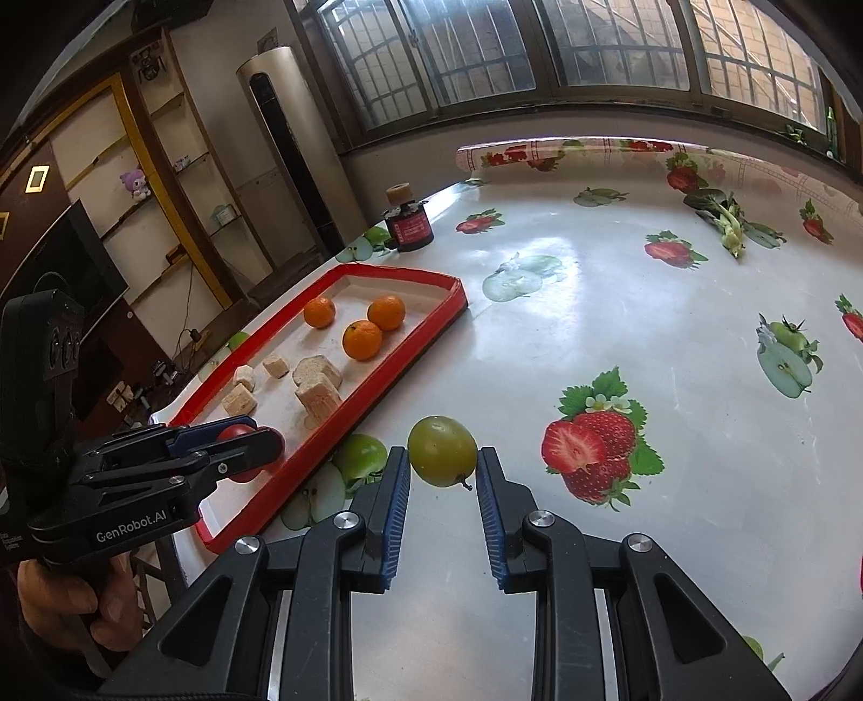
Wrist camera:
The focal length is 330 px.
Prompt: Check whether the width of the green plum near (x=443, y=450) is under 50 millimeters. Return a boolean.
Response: True

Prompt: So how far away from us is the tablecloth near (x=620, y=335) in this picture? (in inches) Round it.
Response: Roughly 9 inches

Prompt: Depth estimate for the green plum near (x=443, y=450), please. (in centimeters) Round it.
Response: Roughly 11 centimeters

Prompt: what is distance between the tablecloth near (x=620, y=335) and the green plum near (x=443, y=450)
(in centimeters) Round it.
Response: Roughly 18 centimeters

